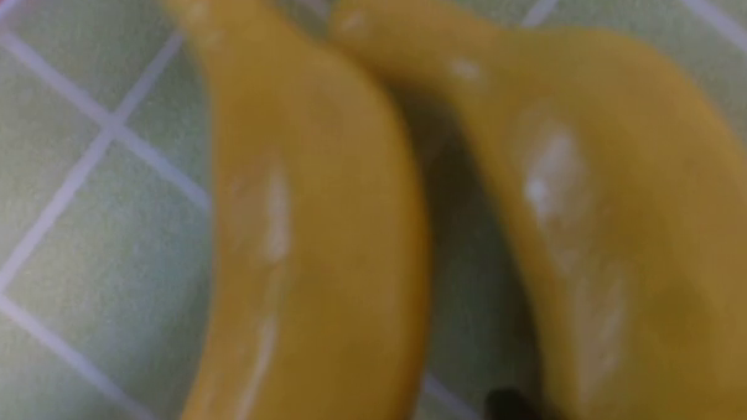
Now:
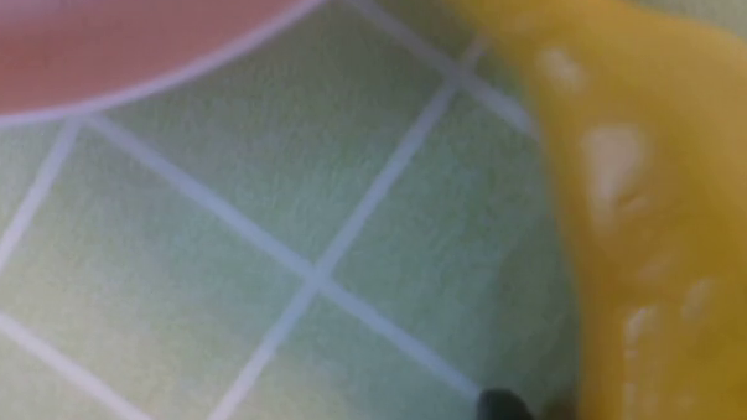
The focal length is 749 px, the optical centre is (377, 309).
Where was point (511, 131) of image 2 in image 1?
[158, 178]
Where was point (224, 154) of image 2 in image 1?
out of view
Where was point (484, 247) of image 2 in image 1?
[137, 275]
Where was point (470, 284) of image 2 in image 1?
[125, 307]
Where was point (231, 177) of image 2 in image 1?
out of view
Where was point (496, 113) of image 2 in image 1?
[145, 161]
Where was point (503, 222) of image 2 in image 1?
[152, 255]
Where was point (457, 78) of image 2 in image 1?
[113, 129]
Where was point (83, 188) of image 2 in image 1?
out of view
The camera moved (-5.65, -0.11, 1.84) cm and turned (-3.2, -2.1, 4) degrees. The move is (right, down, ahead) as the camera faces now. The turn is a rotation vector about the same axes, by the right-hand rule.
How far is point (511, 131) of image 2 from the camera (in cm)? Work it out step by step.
Same point in image 1: (158, 178)
Lens distortion: small
Without the rotation = (158, 178) rotated by (3.2, 2.1, -4) degrees = (175, 151)
Disparity in x = 175 - 511 = -336 px
Pixels from centre = 175 - 377 = -202 px
Depth = (focal length × move right - pixels from centre × move ahead) / disparity = (749 × (-5.65) - (-202) × 1.84) / (-336) = (-4231.85 - (-371.68)) / (-336) = -3860.17 / (-336) = 11.5 cm
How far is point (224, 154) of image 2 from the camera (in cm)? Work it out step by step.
Same point in image 1: out of view, so can't triangulate
Depth ≈ 12.3 cm
